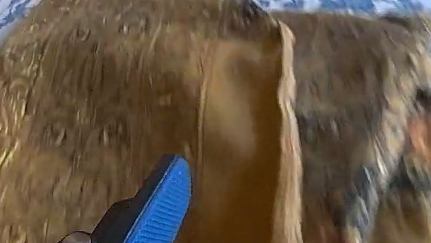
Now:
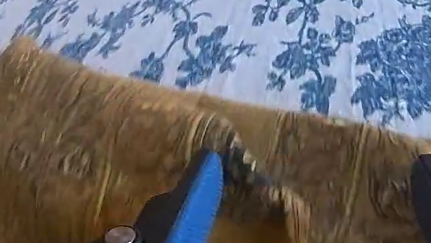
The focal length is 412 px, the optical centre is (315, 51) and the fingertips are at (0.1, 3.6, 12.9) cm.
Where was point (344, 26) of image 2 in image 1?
out of view
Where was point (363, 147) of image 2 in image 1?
[322, 20]
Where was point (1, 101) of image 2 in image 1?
[52, 13]
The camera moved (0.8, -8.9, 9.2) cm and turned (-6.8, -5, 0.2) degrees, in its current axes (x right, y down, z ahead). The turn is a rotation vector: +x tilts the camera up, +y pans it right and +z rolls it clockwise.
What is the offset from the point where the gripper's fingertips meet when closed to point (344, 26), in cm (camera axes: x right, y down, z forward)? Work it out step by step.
Match in image 1: out of view, so can't triangulate
Estimated depth ~ 23.5 cm
Right of the camera = (x - centre x) * depth / focal length = (344 - 315) * 23.5 / 412 = 1.7 cm
Down from the camera = (y - centre y) * depth / focal length = (26 - 51) * 23.5 / 412 = -1.4 cm
Offset = (right, down, depth) - fingertips = (1.7, -1.4, 23.5) - (0.1, 3.6, 12.9) = (1.6, -5.0, 10.6) cm
Between the fingers? no
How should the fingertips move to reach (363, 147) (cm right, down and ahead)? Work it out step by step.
Match in image 1: (322, 20)
Lens distortion: small
Without the rotation = (322, 20) rotated by (6.8, 5, -0.2) degrees = (358, -30)
Shift in y = -30 - 147 = -177 px
Pixels from centre = -30 - 51 = -81 px
Depth = (focal length * move down - pixels from centre * move ahead) / shift = (412 * (-8.9) - (-81) * 9.2) / (-177) = (-3666.8 - (-745.2)) / (-177) = -2921.6 / (-177) = 16.5 cm
Right of the camera = (x - centre x) * depth / focal length = (363 - 315) * 16.5 / 412 = 1.9 cm
Down from the camera = (y - centre y) * depth / focal length = (147 - 51) * 16.5 / 412 = 3.8 cm
Offset = (right, down, depth) - fingertips = (1.9, 3.8, 16.5) - (0.1, 3.6, 12.9) = (1.8, 0.2, 3.6) cm
Between the fingers? no
